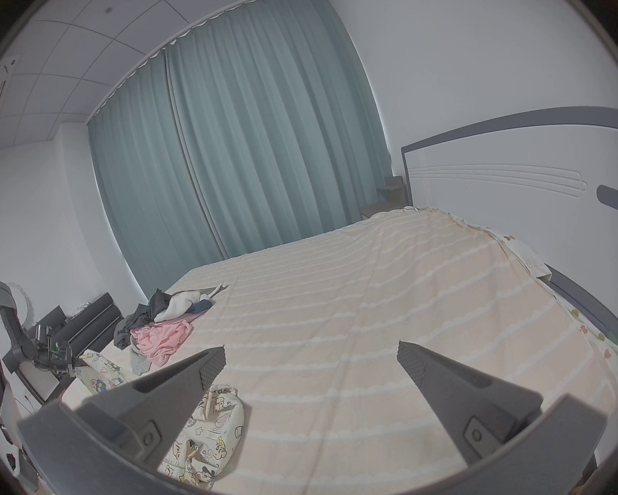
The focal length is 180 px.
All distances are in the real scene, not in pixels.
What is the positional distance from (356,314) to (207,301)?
2.135 feet

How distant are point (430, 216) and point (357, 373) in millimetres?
724

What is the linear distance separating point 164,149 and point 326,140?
5.146 ft

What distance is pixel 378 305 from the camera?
0.465m

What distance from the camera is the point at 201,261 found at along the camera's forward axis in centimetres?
178.0

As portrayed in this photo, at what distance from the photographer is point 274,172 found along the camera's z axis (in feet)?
4.888

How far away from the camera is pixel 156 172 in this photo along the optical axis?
147.1cm

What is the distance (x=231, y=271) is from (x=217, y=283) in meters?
0.148

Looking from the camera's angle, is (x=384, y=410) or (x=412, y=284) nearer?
(x=384, y=410)

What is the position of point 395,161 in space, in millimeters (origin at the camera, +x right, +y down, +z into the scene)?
(695, -695, 1335)

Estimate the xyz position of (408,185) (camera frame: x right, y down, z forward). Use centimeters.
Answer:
(71.6, -45.3, 120.1)

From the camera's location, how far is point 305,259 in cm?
97.8

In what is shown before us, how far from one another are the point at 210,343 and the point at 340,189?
1.464 m

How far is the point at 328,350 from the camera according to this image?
0.393 metres

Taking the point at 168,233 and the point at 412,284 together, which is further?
the point at 168,233

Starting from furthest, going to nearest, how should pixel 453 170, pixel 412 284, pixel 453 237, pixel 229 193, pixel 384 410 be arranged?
pixel 229 193 → pixel 453 170 → pixel 453 237 → pixel 412 284 → pixel 384 410

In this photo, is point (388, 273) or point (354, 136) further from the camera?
point (354, 136)

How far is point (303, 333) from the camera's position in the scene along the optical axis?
470mm

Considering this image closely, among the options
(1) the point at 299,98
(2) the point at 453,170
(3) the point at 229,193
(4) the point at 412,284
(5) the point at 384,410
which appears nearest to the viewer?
(5) the point at 384,410

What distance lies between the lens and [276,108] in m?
1.305

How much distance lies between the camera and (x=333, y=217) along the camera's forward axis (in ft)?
5.323

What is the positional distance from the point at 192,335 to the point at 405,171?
1.559 m

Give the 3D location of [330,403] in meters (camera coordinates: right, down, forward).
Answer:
(0.040, 0.284, 0.271)
